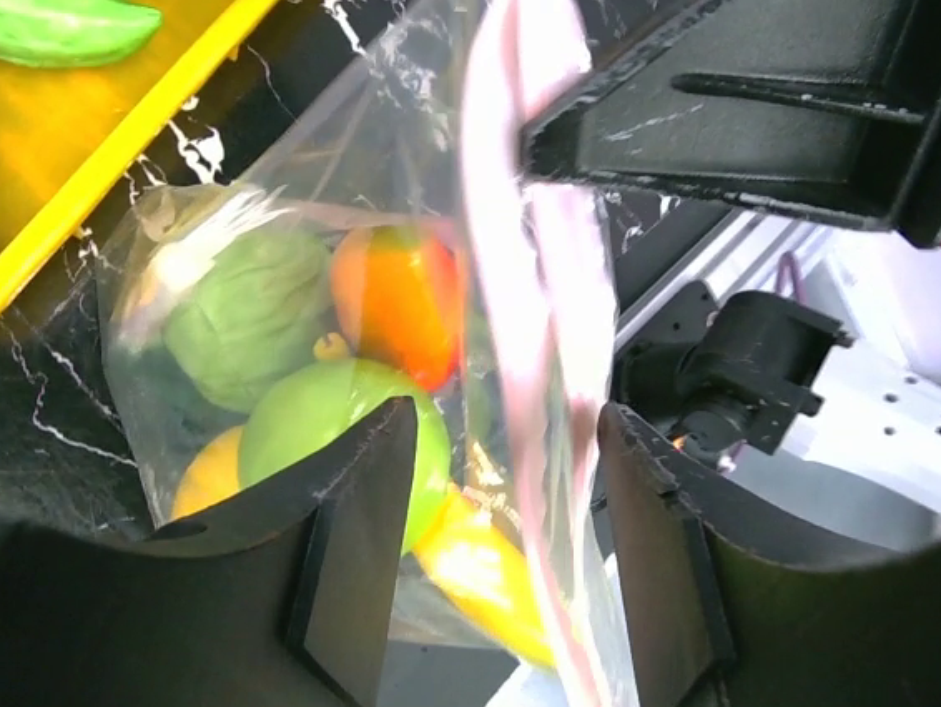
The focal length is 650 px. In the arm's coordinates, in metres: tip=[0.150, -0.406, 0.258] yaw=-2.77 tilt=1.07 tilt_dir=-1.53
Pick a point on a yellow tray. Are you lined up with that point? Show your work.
Yellow tray: at (65, 132)
Going straight down, the gripper lands at: (285, 414)
Error right in the picture ≈ -0.112 m
Error up in the picture ≈ 0.136 m
Picture right, in the arm's axes = (cos(yaw), sin(yaw)) = (cos(-2.77), sin(-2.77)) = (-0.932, -0.363)
Picture up, in the arm's axes = (-sin(yaw), cos(yaw)) = (0.363, -0.932)
Move = error right * picture right + error up * picture up = -0.112 * (-0.932, -0.363) + 0.136 * (0.363, -0.932) = (0.154, -0.086) m
Goal = tip + move = (0.150, -0.406) + (0.154, -0.086) = (0.304, -0.492) m
Distance to move = sqrt(0.154^2 + (-0.086)^2) = 0.176 m
Lined up (within 0.02 m)? 0.176 >= 0.02, so no
